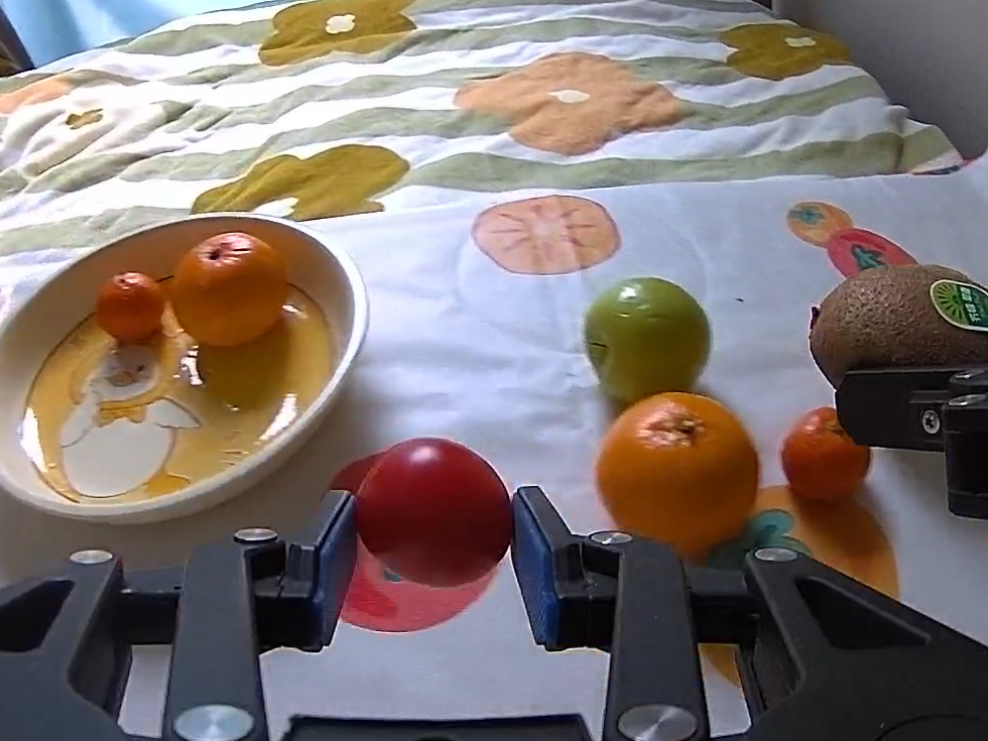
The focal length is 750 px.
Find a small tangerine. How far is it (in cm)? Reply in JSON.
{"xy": [129, 305], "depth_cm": 35.4}
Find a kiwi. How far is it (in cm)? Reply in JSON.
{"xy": [915, 326], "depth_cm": 15.2}
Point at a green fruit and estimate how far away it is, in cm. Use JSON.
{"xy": [646, 338], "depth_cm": 29.4}
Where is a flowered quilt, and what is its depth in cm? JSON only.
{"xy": [550, 114], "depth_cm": 89.0}
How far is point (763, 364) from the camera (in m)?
0.33
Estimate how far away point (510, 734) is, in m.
0.06
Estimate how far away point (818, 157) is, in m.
0.78
